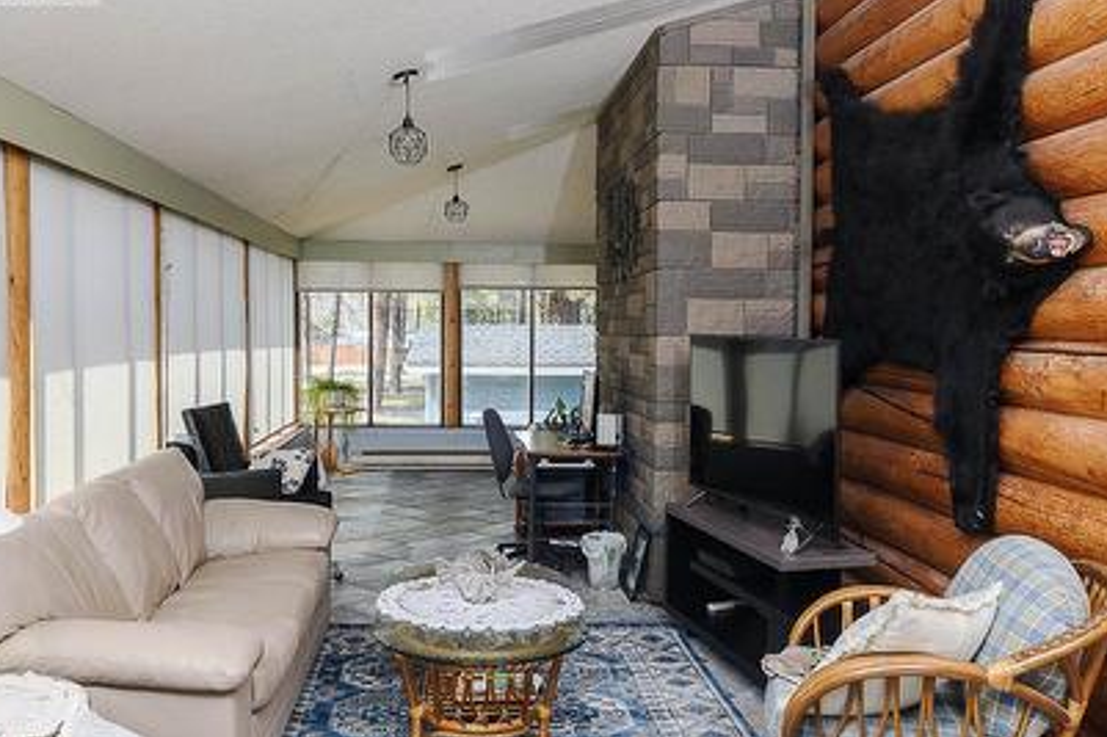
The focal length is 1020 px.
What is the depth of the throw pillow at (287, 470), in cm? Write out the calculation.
Endpoints: (253, 467), (317, 467)
True size ≈ 38.0 cm
Apparent size = 317 − 253 = 64 px
Distance = focal length × true size ÷ apparent size = 1020 × 38.0 ÷ 64 = 605.6 cm
